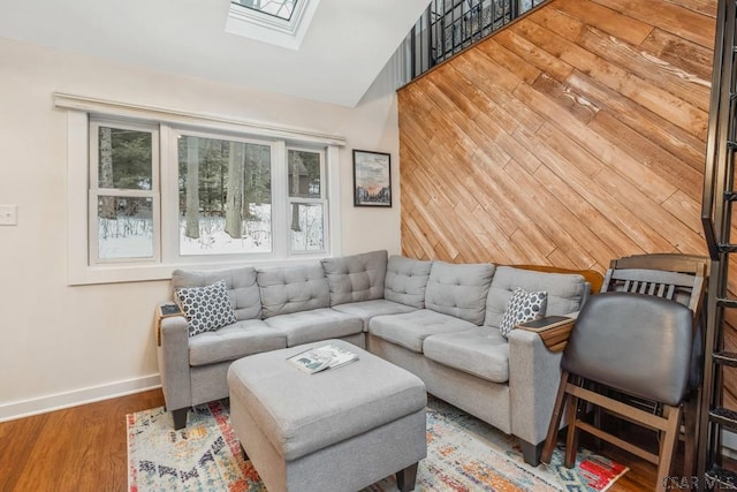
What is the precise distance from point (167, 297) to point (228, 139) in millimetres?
1430

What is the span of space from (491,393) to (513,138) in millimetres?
1872

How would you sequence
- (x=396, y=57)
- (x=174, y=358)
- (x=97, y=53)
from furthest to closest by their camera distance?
1. (x=396, y=57)
2. (x=97, y=53)
3. (x=174, y=358)

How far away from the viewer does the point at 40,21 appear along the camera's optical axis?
235 centimetres

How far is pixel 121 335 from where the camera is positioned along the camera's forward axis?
8.96 ft

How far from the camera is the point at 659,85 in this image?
79.6 inches

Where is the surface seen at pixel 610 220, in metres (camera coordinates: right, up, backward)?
(1.49, 0.16, -2.27)

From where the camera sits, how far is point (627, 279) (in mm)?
2018

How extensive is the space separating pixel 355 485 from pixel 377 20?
3.05 meters

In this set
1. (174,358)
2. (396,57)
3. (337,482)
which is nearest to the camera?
(337,482)

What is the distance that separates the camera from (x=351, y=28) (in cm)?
290

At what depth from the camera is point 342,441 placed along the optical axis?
4.64ft

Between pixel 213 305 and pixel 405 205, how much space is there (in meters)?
2.25

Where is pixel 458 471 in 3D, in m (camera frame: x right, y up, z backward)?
(0.43, -1.08, -1.77)

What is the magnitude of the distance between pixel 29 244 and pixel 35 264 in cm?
13

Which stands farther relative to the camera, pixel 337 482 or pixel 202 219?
pixel 202 219

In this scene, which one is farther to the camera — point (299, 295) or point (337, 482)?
point (299, 295)

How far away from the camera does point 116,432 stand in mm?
2176

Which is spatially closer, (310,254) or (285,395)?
(285,395)

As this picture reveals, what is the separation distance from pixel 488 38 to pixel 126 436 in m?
3.76

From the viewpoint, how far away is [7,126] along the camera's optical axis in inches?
93.7

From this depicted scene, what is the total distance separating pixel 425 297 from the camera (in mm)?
3209

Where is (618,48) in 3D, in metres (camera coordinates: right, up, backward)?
(1.48, 1.16, -2.18)
